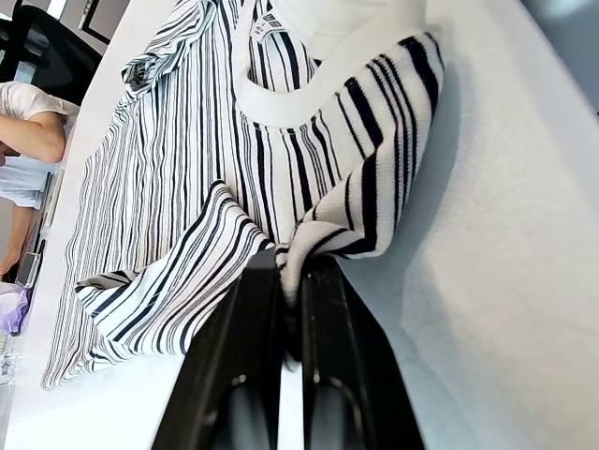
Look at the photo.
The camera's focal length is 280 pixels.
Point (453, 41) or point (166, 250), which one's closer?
Point (453, 41).
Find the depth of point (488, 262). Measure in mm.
79 mm.
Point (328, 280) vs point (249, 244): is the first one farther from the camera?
No.
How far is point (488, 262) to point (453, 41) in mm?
79 mm.
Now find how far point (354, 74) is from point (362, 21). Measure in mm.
20 mm.
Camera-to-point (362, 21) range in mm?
103 mm.
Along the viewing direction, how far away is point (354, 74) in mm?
102 mm.
